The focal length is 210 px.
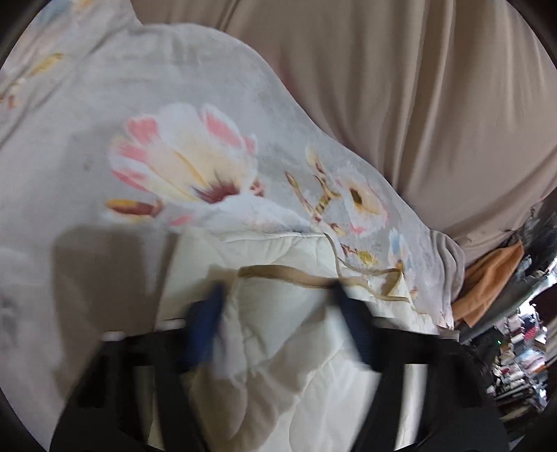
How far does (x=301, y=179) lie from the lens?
32.6 centimetres

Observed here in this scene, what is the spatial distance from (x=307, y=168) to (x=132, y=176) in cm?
26.9

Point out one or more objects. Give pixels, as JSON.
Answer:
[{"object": "cream quilted garment", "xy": [285, 376]}]

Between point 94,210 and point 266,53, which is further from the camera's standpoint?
point 266,53

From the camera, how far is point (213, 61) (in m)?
0.253

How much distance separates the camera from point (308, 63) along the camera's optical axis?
32.1 cm

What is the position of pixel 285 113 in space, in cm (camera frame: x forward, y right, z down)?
(36.3, 1.5, -21.2)

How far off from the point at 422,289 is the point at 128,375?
62.3 centimetres

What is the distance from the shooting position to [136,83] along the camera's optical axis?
0.186 metres

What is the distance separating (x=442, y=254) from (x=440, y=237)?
73 mm

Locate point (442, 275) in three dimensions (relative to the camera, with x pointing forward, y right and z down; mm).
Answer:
(595, 602, 180)

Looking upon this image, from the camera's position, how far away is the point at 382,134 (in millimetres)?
424

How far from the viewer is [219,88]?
0.261m

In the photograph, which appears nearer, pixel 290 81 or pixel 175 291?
pixel 175 291

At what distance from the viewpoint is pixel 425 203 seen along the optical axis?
1.926ft

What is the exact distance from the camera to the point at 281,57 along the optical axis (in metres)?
0.320

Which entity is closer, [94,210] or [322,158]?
[94,210]

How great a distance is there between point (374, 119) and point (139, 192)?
45.7cm
